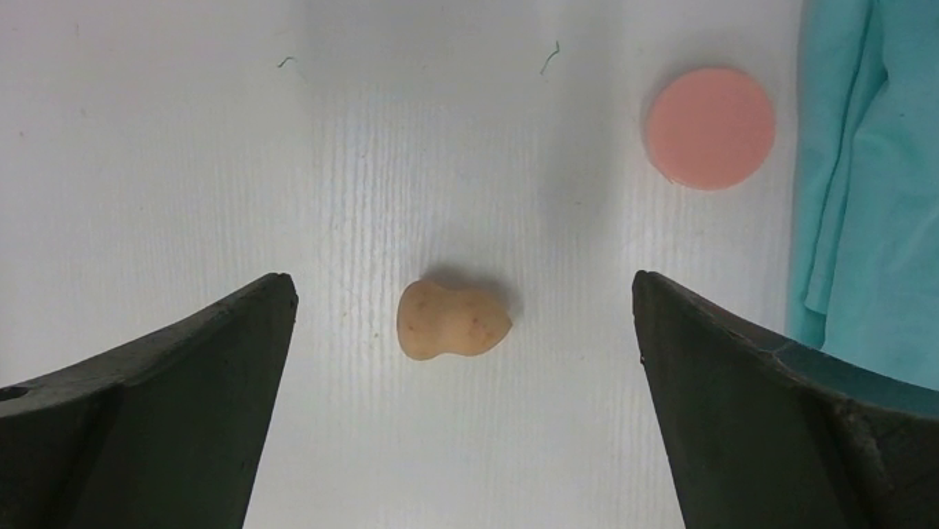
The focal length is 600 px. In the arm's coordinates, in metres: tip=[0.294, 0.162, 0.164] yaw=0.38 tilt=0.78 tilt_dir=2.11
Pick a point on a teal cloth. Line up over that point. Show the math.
Teal cloth: at (920, 301)
Where the gripper would land: (509, 214)
Offset right in the picture ~ 0.184 m
Offset up in the picture ~ -0.033 m
Picture right, in the arm's axes = (cos(yaw), sin(yaw)) = (cos(0.38), sin(0.38)) = (0.929, 0.371)
Picture up, in the arm's axes = (-sin(yaw), cos(yaw)) = (-0.371, 0.929)
Move = offset right * picture right + offset up * picture up = 0.184 * (0.929, 0.371) + (-0.033) * (-0.371, 0.929) = (0.183, 0.038) m
New position = tip + move = (0.294, 0.162) + (0.183, 0.038) = (0.477, 0.200) m
Length of the move = sqrt(0.183**2 + 0.038**2) = 0.187 m
Lined up already (within 0.02 m)? 0.187 >= 0.02, so no
